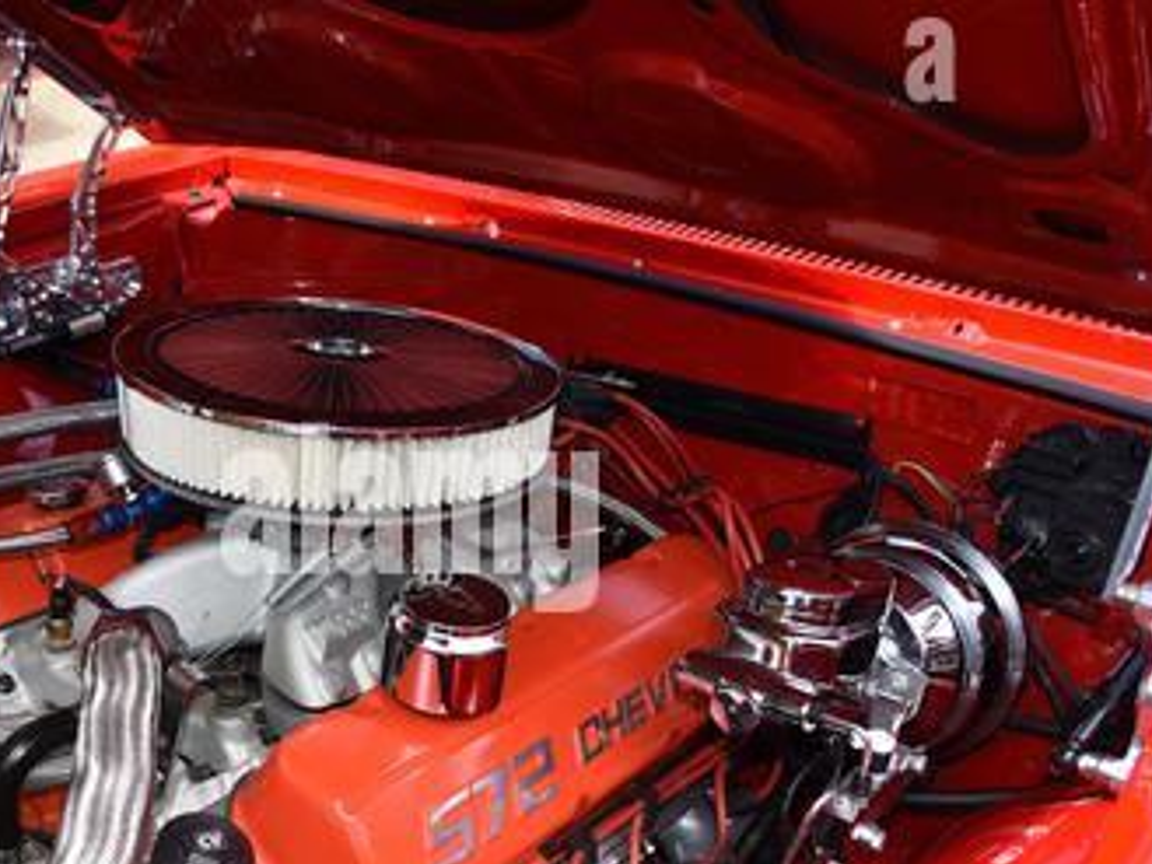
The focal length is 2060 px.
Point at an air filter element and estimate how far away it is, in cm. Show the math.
Position in the image: (334, 407)
Opposite edges: (124, 397), (554, 418)
Apparent span = √((554 − 124)² + (418 − 397)²) = 431 px
Physical span ≈ 32.5 cm
Depth = focal length × physical span ÷ apparent span = 2060 × 32.5 ÷ 431 = 155.3 cm
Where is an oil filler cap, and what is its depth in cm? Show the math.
Position in the image: (449, 645)
Opposite edges: (435, 715), (460, 575)
Apparent span = √((460 − 435)² + (715 − 575)²) = 142 px
Physical span ≈ 10.4 cm
Depth = focal length × physical span ÷ apparent span = 2060 × 10.4 ÷ 142 = 150.9 cm
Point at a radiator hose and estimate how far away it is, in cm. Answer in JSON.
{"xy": [85, 834], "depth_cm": 143.8}
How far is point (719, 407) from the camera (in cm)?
191.1
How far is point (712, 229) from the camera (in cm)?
204.2
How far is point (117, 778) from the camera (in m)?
1.474
